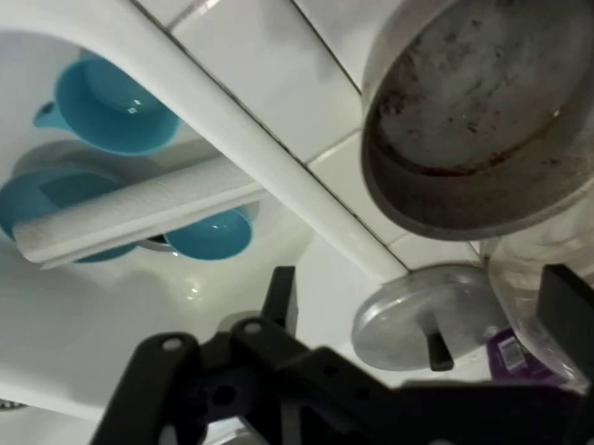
- Camera distance of pixel (317,211)?
- From the lens, pixel (317,211) is about 32.9cm away.
- What's the distance from my viewpoint to pixel (583,139)?
- Judging by eye, pixel (583,139) is 27.0cm from the camera.
- Quick one: pixel (409,158) nearer the lens than pixel (102,241)?
- yes
- Order pixel (449,217) and pixel (95,25) by distance to the camera: which is closest?
- Between pixel (449,217) and pixel (95,25), the one that comes first in depth is pixel (95,25).
- Estimate depth: pixel (96,215).
- The camera depth at pixel (96,215) is 47.0cm.
- Distance of pixel (317,211) relative to pixel (96,215)?
- The real-world distance between pixel (96,215) and pixel (317,211) is approximately 25.5cm.
